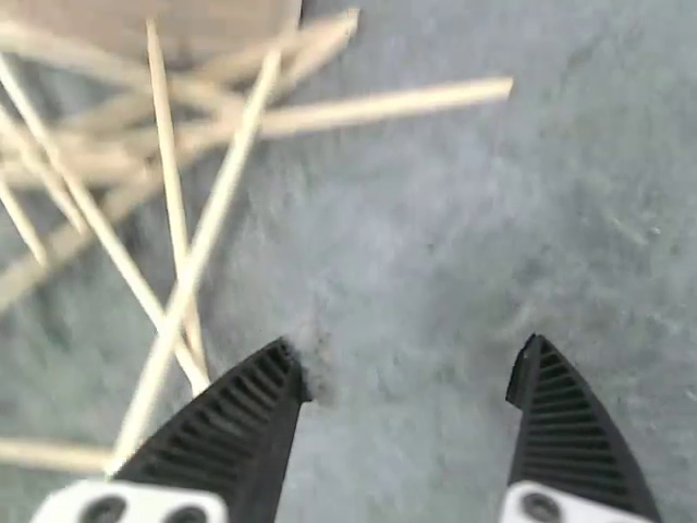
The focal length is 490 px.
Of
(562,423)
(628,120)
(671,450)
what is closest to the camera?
(562,423)

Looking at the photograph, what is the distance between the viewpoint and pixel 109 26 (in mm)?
207

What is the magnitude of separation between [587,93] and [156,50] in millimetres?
183

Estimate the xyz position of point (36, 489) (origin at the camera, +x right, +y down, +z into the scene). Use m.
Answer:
(-0.125, 0.088, 0.189)

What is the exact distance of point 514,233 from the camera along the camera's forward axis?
0.194 m

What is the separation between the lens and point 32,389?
0.644 ft

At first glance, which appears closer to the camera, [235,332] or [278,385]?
[278,385]

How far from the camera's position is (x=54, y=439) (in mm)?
192

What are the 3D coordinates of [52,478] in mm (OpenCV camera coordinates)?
(-119, 84, 189)

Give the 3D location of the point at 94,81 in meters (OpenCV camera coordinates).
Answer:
(-0.118, -0.080, 0.219)

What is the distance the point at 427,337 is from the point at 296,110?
0.110 m

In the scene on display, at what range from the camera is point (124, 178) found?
21.0 centimetres

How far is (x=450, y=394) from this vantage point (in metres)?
0.184

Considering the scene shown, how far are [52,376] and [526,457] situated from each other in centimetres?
18.8

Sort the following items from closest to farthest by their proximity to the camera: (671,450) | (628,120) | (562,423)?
(562,423)
(671,450)
(628,120)

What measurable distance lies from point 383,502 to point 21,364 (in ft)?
0.505

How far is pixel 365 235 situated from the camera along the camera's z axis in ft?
0.653

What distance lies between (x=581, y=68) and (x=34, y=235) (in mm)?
237

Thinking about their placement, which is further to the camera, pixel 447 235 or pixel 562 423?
pixel 447 235

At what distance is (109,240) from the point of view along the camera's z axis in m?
0.204

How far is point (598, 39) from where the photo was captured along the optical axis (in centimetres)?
20.5

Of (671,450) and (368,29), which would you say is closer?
(671,450)

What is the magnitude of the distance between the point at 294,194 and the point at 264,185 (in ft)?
0.045
